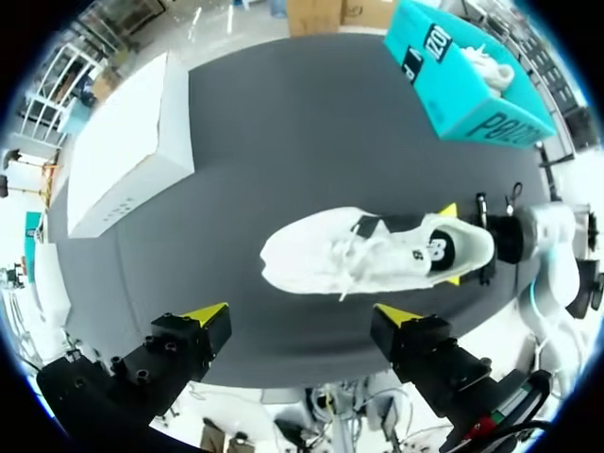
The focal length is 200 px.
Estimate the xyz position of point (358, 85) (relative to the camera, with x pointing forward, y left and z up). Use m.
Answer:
(0.278, -0.098, 0.265)

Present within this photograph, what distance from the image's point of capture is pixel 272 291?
28.2 centimetres

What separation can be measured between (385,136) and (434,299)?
283mm

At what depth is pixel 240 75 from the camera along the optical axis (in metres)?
0.288

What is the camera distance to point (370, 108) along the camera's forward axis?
27.7cm

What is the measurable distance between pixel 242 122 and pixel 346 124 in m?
0.172

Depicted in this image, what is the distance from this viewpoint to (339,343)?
277 millimetres

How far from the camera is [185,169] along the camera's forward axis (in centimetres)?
26.8

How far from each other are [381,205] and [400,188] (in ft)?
0.143

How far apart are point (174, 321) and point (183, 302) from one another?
0.277 metres

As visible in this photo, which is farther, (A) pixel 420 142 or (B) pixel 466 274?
(A) pixel 420 142

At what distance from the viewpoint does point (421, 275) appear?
0.634ft

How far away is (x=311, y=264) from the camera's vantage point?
21.0 cm

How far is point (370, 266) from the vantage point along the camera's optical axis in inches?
7.58

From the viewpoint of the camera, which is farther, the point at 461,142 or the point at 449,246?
the point at 461,142

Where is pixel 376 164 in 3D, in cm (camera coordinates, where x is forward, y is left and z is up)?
(27.7, -10.9, 10.3)

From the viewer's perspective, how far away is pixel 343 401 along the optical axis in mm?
791

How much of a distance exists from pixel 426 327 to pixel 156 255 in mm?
395

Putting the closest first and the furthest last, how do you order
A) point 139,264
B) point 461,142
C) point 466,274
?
point 466,274 < point 461,142 < point 139,264

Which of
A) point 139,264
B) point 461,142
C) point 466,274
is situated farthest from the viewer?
point 139,264

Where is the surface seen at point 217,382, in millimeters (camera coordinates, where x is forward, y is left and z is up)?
(288, 174, -303)

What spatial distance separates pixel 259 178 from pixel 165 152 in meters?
0.148
